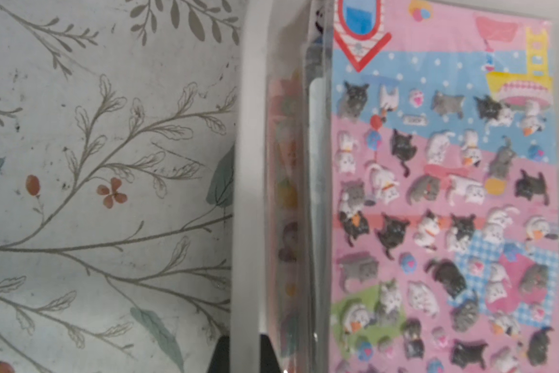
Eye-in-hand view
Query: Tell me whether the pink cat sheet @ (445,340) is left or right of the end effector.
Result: right
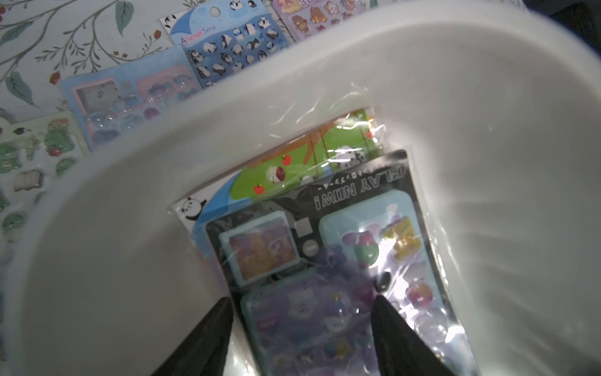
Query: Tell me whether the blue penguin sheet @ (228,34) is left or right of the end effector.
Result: left
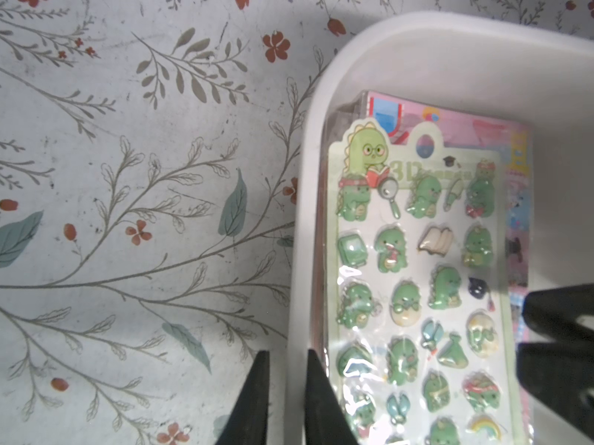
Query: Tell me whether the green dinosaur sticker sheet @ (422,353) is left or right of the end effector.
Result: right
